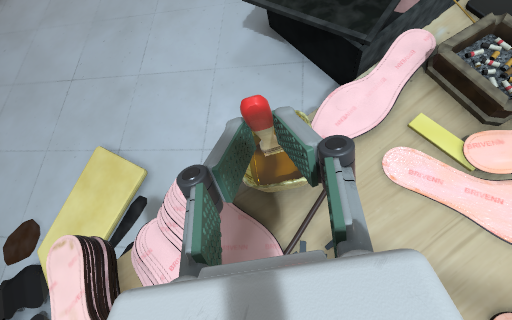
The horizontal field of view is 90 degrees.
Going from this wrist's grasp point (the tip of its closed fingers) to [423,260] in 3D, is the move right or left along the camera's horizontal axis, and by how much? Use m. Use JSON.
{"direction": "right", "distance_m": 0.031}

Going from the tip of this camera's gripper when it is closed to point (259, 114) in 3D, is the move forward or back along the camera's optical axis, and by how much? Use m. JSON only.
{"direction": "back", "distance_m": 0.026}

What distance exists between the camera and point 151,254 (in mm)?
365

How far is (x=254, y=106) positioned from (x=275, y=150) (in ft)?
0.432

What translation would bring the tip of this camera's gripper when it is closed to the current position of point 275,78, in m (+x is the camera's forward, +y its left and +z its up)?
(0.763, -0.065, 0.279)

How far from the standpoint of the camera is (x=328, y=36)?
0.732 m

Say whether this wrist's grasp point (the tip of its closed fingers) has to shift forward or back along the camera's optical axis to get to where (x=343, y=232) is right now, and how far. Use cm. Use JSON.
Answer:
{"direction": "back", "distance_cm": 7.7}

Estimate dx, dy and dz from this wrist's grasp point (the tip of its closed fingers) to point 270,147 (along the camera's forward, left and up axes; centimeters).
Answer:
(7.3, -0.8, -0.3)

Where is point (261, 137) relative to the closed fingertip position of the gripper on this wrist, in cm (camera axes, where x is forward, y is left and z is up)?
(2.7, 0.1, 0.2)

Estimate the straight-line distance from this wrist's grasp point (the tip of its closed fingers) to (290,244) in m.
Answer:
0.226

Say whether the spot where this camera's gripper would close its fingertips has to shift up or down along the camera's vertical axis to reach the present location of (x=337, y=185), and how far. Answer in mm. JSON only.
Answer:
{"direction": "down", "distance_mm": 24}

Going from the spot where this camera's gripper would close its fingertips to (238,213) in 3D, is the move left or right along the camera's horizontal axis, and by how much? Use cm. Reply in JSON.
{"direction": "left", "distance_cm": 3.0}

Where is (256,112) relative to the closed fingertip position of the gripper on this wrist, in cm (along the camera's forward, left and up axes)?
(-3.0, 0.4, 0.9)

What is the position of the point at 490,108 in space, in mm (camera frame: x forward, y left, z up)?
(329, -302, 66)

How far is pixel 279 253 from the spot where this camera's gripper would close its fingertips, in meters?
0.227

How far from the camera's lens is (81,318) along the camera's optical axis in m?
0.309

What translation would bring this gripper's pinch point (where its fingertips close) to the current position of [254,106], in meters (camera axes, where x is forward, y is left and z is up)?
(-0.035, 0.005, 0.011)

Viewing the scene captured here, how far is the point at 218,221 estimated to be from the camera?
0.121m

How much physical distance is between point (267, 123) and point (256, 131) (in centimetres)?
1.4
